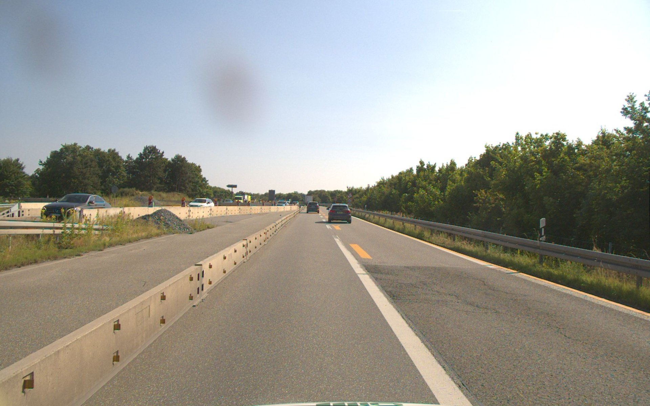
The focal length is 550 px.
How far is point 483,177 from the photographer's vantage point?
3724cm

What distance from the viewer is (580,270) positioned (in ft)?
42.9

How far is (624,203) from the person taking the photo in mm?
18606

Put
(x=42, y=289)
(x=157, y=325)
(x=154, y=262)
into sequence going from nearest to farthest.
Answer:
(x=157, y=325) < (x=42, y=289) < (x=154, y=262)

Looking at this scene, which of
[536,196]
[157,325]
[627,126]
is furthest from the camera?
[536,196]

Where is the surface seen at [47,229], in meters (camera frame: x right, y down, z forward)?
(-8.09, 0.82, 15.62)

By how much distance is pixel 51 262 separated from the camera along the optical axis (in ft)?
42.4

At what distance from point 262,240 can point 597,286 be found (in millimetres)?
10704

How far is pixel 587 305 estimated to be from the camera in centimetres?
906

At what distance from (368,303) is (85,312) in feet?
12.8

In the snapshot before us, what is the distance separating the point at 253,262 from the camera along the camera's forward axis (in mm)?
13715

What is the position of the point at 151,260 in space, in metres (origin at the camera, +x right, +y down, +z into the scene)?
(-4.49, 1.46, 13.72)

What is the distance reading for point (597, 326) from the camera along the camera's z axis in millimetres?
7281

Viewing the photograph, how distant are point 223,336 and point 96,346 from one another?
6.46 feet

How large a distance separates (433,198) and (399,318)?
123 ft

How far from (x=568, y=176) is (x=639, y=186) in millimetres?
5619

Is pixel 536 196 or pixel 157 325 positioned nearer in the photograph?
pixel 157 325

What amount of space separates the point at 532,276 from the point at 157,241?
44.2 ft

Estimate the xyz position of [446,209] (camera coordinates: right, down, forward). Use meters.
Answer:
(7.90, 0.64, 37.29)

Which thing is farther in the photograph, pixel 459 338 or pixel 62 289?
pixel 62 289

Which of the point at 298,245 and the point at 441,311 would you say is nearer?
the point at 441,311

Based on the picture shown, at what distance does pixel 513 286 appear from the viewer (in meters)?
10.9

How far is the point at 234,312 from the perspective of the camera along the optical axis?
291 inches
